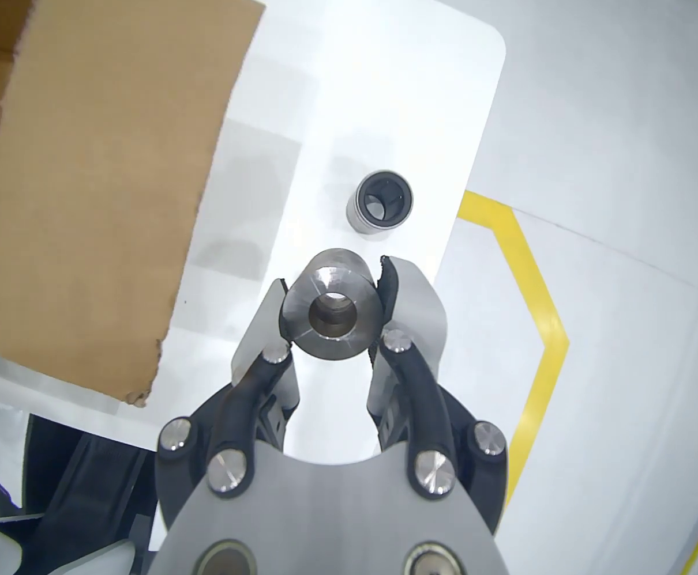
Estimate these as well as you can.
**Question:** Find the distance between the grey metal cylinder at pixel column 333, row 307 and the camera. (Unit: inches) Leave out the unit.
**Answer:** 4

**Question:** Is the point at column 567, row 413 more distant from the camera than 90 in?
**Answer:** No.

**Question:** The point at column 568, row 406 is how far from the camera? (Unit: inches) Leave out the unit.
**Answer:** 42

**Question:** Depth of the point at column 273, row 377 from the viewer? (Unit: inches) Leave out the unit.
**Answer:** 3

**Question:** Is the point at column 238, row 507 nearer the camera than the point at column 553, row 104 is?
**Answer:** Yes.

